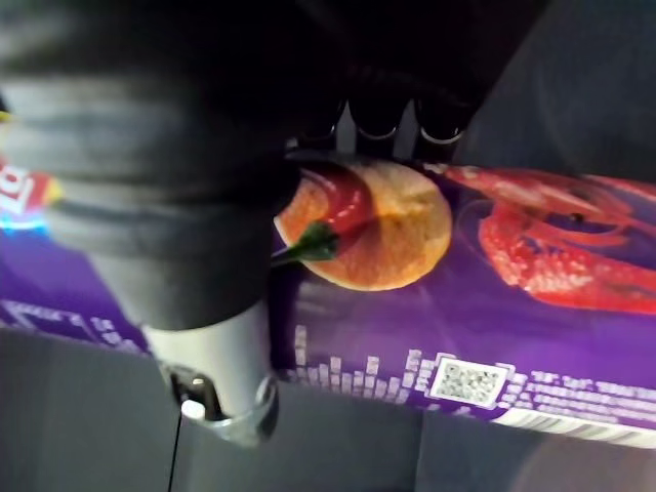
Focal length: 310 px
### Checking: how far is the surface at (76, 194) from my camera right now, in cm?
4.9 centimetres.

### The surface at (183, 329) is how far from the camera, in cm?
6.2 centimetres.

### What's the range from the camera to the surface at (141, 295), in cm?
5.7 centimetres.

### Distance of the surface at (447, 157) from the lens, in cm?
13.0 centimetres.

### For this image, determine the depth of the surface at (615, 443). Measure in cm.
8.3 centimetres.

